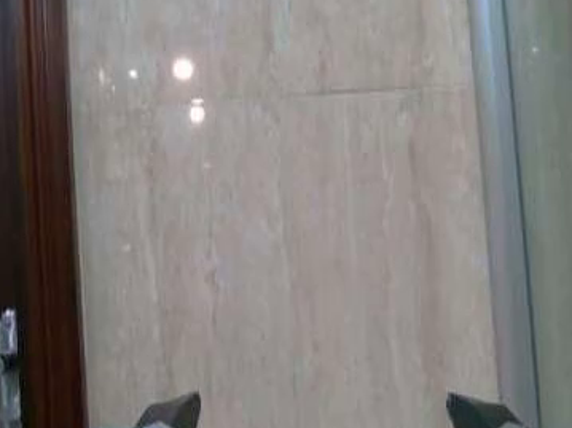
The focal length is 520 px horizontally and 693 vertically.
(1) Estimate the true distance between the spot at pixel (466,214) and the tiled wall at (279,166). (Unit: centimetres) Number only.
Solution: 24.9
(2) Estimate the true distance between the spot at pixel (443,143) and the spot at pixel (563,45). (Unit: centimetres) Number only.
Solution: 18.5
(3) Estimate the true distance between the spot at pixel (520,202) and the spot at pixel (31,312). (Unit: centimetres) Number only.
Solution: 59.8
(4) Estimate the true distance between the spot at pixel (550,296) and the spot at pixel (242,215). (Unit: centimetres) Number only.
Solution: 39.6
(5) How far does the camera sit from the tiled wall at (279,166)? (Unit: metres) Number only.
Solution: 0.651
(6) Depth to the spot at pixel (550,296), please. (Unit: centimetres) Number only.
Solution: 64.1
